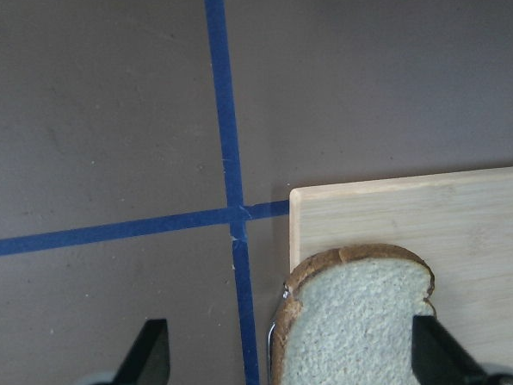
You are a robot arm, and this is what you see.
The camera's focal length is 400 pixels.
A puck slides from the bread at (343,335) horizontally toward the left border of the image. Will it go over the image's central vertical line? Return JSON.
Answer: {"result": "yes"}
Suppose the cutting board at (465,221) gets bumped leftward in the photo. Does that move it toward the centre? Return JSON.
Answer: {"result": "yes"}
